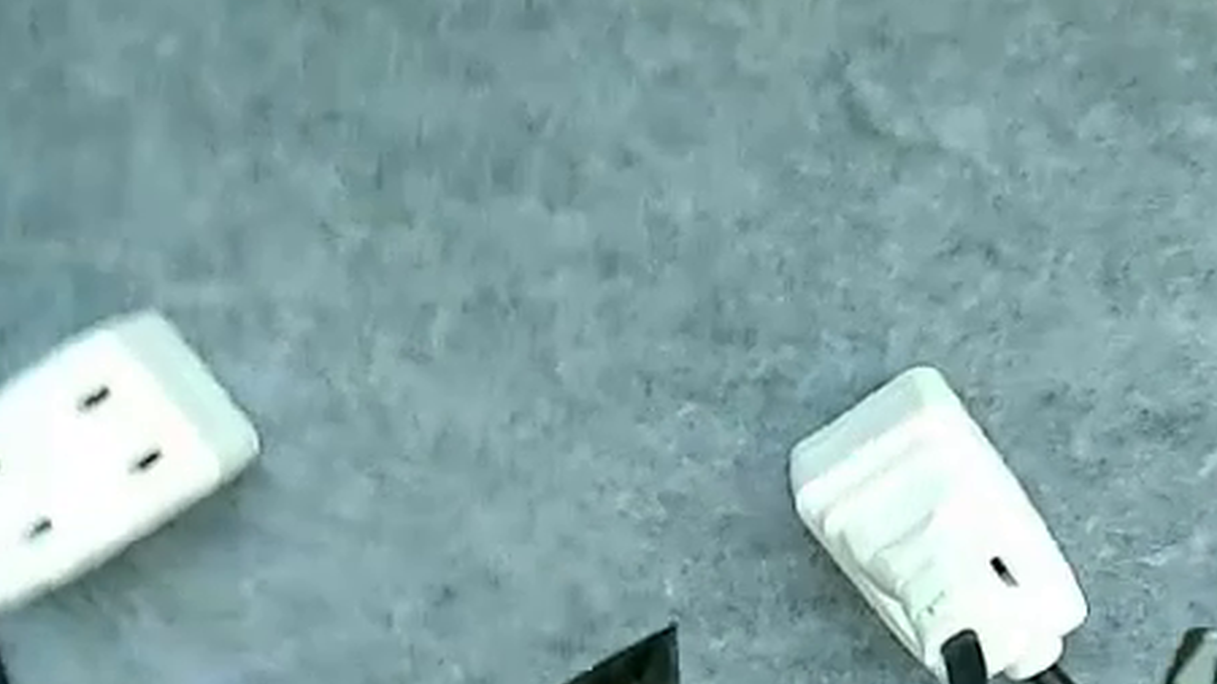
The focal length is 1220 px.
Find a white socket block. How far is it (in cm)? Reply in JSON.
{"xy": [942, 525], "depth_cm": 19.0}
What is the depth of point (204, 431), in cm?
19.0
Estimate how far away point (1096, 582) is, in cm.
21.7
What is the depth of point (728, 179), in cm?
19.3
